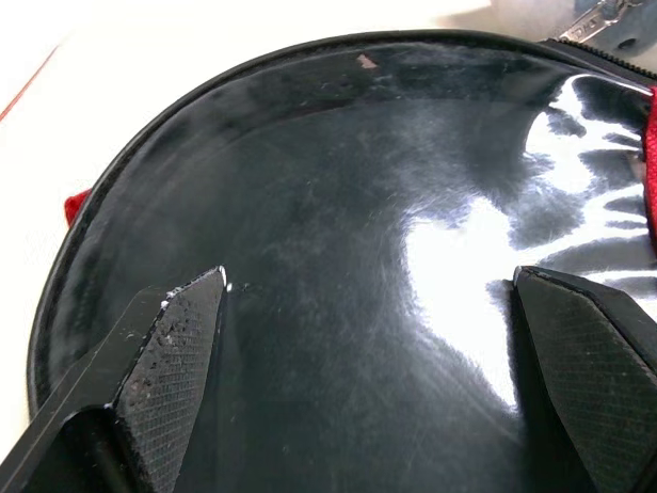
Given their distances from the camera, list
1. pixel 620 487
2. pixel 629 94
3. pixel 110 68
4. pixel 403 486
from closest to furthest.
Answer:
pixel 620 487 < pixel 403 486 < pixel 629 94 < pixel 110 68

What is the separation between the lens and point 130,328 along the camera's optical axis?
69mm

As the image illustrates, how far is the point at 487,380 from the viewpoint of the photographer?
9.4 cm

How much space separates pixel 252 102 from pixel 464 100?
70mm

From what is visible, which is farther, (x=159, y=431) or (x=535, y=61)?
(x=535, y=61)

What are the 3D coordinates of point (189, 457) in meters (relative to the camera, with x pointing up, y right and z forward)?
(-0.045, -0.030, 0.089)

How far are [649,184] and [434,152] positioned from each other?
0.058m

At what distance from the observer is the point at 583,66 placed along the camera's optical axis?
127mm

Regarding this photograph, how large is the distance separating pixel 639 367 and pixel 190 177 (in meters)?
0.121

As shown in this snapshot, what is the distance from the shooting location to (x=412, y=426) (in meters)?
0.091

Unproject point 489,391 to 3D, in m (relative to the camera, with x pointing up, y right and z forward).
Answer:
(-0.032, 0.036, 0.092)

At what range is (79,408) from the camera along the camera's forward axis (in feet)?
0.182

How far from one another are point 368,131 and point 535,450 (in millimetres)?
98

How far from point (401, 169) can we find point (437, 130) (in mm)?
19

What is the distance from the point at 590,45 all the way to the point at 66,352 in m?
0.195

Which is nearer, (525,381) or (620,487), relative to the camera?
(620,487)

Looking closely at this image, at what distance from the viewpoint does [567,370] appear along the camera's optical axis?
7.8 cm

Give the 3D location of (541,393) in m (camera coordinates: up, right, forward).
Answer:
(-0.032, 0.046, 0.090)

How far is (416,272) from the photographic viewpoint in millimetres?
108

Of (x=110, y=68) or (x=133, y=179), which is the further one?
(x=110, y=68)

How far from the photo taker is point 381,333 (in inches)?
4.00

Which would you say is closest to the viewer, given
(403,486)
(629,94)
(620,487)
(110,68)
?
(620,487)

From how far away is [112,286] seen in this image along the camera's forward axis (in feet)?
0.381
